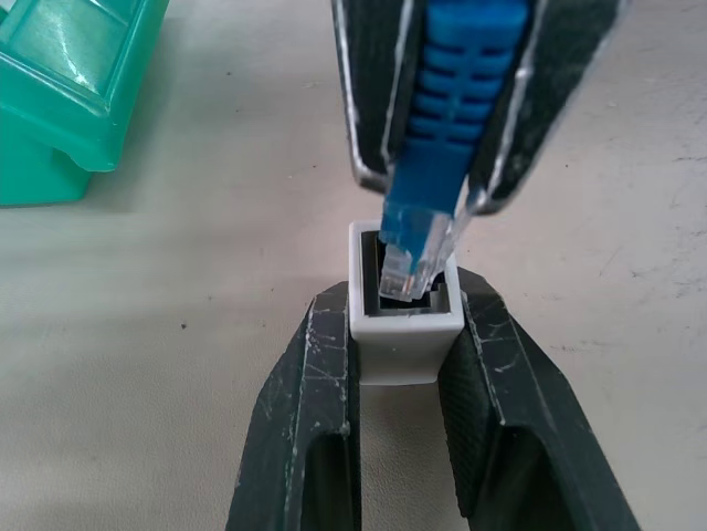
Relative to the camera, the white coupler near x=405, y=333 sits at a depth of seven centimetres.
For the surface at x=289, y=283 versus the surface at x=201, y=489, closer to the camera is the surface at x=201, y=489.
Between the surface at x=294, y=139 and the surface at x=222, y=316, the nearer to the camera turns out to be the surface at x=222, y=316.
A straight line from the white coupler near x=405, y=333 to the surface at x=201, y=489 would be six centimetres long.
From the surface at x=289, y=283 to the surface at x=146, y=259 it is four centimetres.
The distance between the camera and the surface at x=93, y=305 comes out to eleven centimetres.
The Euclidean distance from the surface at x=93, y=305 to the surface at x=294, y=139 measures eight centimetres.
